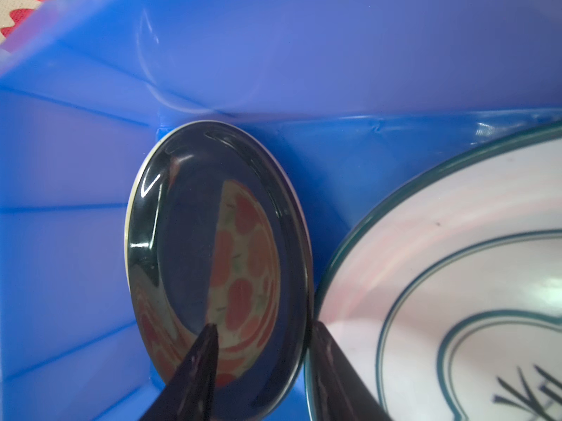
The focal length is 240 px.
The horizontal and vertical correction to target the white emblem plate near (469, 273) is 7.5 centimetres right and 2.8 centimetres up.
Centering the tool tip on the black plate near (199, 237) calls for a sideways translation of 3.6 centimetres left.
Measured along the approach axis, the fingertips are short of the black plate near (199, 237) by 5.8 centimetres.
